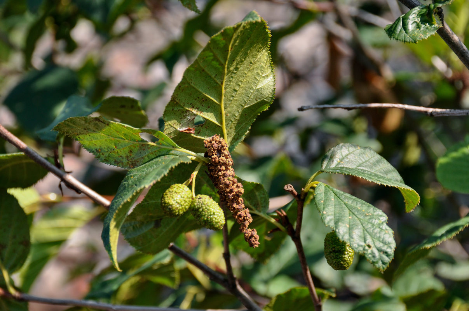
(1) How far off is the spot at pixel [459, 182] from whoever took this picture?
[A] 78mm
[B] 148mm
[C] 281mm
Solution: [C]
(2) Using depth, how far is the spot at pixel [459, 182] from the green leaf at pixel [224, 86]?
[A] 84mm
[B] 132mm
Solution: [B]
(3) What's the distance to the green cone at pixel [337, 252] from the camera position?
[A] 53mm
[B] 220mm
[C] 108mm
Solution: [B]
(4) Depth estimate for the shaded leaf underside at pixel [117, 141], please.
[A] 96mm
[B] 231mm
[C] 149mm
Solution: [B]
(5) Based on this photo, what's the distance between the shaded leaf underside at pixel [117, 141] and the thin twig at pixel [228, 258]?
[A] 48mm
[B] 32mm
[C] 105mm
[D] 71mm
Solution: [D]
(6) So how far away from us is the thin twig at pixel [228, 258] in this picture?
[A] 253mm
[B] 720mm
[C] 427mm
[D] 1214mm
Solution: [A]
(7) How much distance separates the camera from the spot at pixel [336, 223]?
[A] 387mm
[B] 211mm
Solution: [B]
